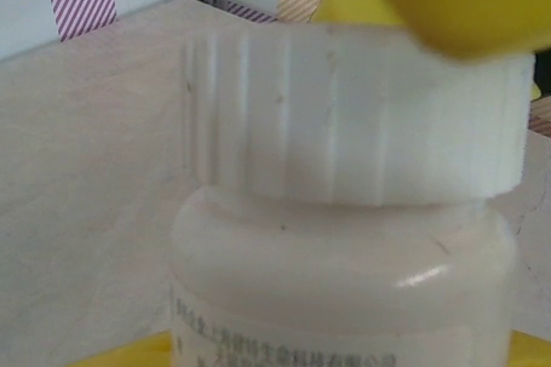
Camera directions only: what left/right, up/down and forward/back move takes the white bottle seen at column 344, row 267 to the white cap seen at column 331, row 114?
Left 0.1 cm / up 1.5 cm / back 0.2 cm.
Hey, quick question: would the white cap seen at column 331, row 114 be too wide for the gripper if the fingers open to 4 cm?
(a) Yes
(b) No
b
